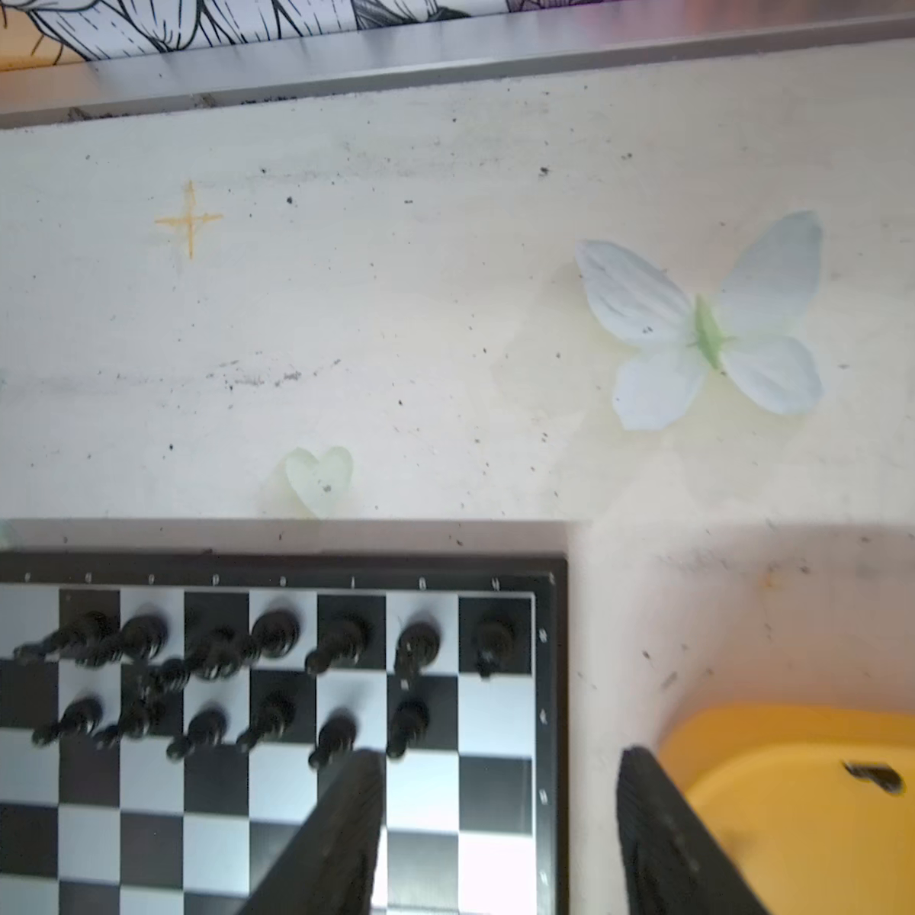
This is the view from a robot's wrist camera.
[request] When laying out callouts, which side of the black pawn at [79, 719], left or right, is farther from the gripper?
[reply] left
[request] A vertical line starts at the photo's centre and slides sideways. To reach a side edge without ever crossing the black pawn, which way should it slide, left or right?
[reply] right
